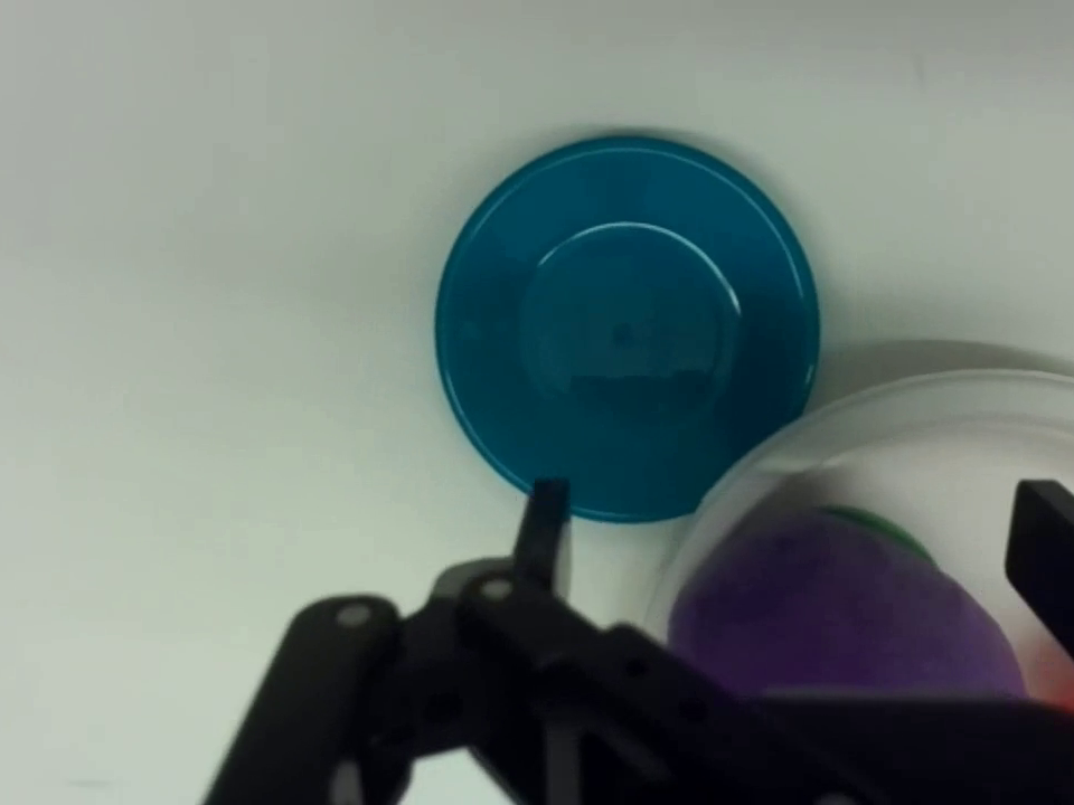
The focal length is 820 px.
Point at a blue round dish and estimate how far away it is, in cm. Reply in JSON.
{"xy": [627, 303], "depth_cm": 21.7}
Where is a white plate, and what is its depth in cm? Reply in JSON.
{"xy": [920, 451], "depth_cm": 21.6}
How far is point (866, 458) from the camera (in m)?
0.217
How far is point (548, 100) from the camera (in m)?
0.218
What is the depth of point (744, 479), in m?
0.215
